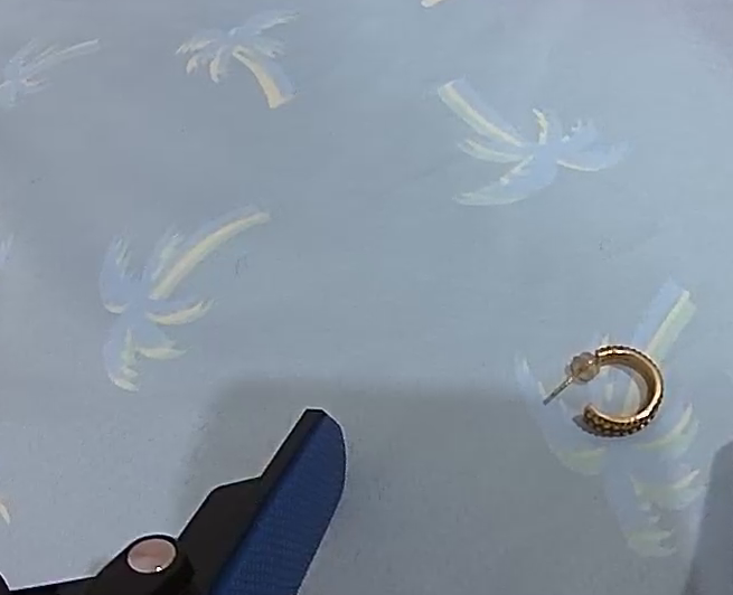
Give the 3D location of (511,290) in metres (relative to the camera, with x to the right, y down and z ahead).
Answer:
(0.031, -0.001, 0.143)

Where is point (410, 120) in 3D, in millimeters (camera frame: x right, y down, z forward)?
(11, -47, 179)

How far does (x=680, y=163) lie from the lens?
6.13 inches

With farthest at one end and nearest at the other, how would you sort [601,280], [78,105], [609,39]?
[78,105] → [609,39] → [601,280]

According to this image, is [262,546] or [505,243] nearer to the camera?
[262,546]

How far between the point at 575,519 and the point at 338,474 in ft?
0.139

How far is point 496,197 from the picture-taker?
0.521 ft

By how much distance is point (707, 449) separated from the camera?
0.115 metres

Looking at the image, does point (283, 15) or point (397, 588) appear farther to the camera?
point (283, 15)

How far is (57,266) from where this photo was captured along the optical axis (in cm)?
17.0

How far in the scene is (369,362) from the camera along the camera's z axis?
0.140 meters

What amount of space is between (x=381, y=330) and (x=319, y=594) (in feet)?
0.182

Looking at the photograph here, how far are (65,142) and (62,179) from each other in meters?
0.018

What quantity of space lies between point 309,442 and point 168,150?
11.2cm

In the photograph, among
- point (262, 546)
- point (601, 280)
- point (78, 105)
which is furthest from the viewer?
point (78, 105)

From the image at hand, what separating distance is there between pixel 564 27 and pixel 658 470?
0.141 meters

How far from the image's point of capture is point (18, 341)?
15.8 cm

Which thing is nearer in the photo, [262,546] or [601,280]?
[262,546]

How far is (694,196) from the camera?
14.9 centimetres

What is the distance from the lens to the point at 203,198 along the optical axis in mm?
174

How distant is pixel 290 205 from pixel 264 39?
0.077 meters

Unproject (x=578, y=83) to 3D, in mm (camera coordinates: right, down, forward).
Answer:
(57, -60, 178)

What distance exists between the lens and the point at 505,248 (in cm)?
15.0
